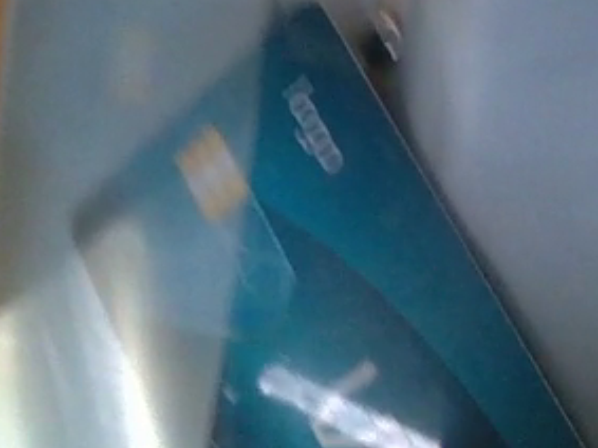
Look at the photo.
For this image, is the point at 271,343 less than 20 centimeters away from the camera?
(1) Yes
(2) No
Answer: 1
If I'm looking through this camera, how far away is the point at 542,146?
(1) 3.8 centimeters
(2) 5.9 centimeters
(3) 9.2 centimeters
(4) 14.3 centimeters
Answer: 3
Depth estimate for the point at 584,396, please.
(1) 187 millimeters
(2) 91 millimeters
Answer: 2
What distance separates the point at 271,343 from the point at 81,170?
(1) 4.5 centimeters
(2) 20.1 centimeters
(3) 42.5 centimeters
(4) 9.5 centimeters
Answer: 1
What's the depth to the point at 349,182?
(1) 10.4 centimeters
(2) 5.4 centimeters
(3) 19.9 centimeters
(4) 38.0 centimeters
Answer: 1
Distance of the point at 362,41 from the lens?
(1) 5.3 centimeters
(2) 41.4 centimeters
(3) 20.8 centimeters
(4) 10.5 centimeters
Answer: 4
